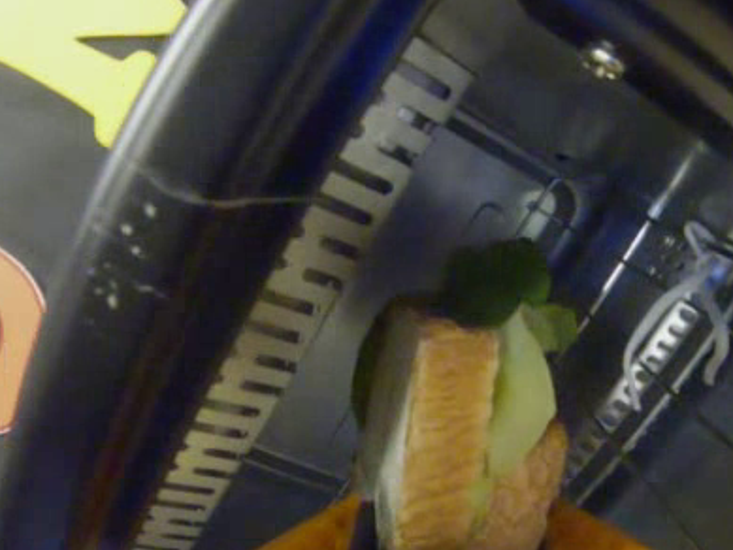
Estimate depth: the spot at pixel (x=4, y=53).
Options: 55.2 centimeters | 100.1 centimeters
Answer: 55.2 centimeters
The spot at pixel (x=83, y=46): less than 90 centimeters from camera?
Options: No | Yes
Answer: Yes
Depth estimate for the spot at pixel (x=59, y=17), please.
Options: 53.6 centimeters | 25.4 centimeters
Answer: 53.6 centimeters
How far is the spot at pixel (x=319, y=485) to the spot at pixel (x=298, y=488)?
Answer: 1.1 centimeters
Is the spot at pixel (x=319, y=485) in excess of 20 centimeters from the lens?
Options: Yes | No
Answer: Yes
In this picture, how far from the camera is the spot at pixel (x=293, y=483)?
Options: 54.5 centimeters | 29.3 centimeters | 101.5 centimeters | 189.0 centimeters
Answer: 29.3 centimeters
